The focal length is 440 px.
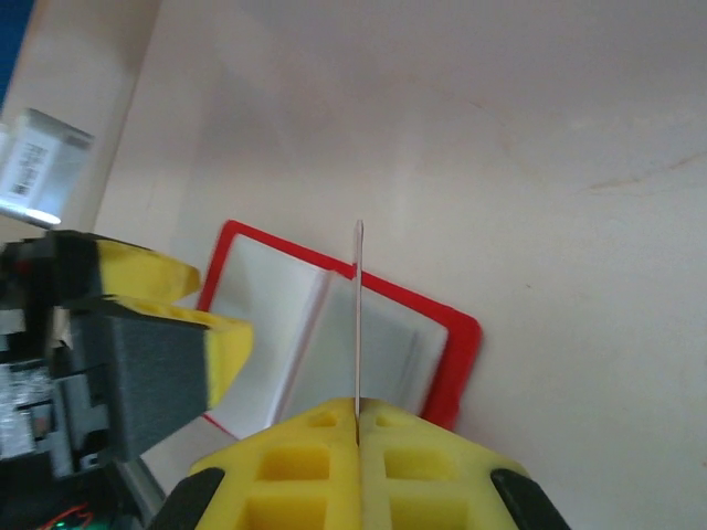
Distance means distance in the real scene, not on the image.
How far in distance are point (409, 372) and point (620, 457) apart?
7.3cm

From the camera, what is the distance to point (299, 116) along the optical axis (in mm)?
275

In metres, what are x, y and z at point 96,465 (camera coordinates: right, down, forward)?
(-0.094, 0.074, 0.158)

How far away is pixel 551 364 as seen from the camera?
5.32 inches

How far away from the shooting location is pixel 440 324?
165 millimetres

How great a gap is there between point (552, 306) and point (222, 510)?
0.118 meters

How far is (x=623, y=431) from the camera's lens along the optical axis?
11.8 centimetres

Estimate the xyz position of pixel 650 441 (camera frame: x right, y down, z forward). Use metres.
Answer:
(0.079, 0.047, 0.113)

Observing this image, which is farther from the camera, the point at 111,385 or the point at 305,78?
the point at 305,78

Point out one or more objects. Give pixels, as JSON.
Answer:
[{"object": "credit card", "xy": [358, 320]}]

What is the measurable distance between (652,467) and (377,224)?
134 millimetres

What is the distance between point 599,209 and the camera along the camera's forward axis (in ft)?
0.444

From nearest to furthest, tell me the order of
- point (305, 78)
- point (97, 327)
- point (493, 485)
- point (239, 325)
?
point (493, 485)
point (97, 327)
point (239, 325)
point (305, 78)

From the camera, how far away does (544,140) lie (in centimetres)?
15.4

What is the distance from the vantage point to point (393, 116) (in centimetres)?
21.2

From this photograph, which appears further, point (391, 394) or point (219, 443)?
point (219, 443)

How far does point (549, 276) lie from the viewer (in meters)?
0.142

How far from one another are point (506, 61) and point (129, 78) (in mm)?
635
